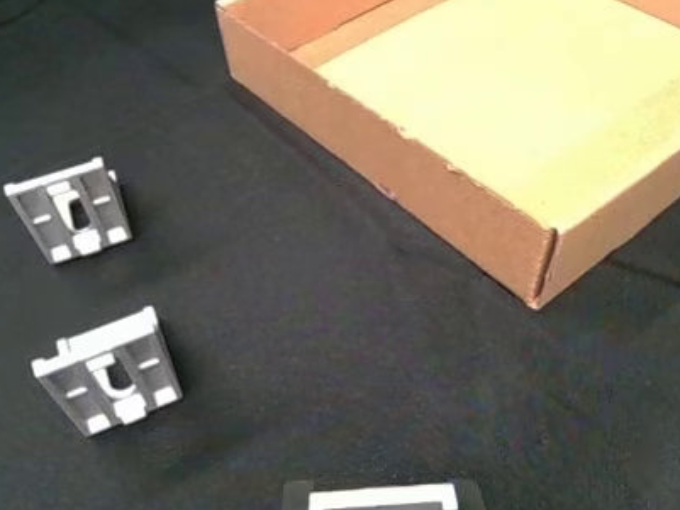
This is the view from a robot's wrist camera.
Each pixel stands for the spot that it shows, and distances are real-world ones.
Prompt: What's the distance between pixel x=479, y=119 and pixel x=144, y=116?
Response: Approximately 15.9 cm.

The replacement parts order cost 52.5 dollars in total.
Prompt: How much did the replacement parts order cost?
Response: The replacement parts order cost 52.5 dollars.

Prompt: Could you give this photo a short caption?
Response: Brackets and a box on black cloth

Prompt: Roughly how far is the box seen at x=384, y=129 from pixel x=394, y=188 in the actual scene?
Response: Approximately 2.8 cm.

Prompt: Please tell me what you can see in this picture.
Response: I see two grey and white angled brackets and an open cardboard box on a dark surface, with part of a grey and white object at the bottom edge.

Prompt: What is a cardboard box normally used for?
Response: It is normally used for holding, storing or carrying things.

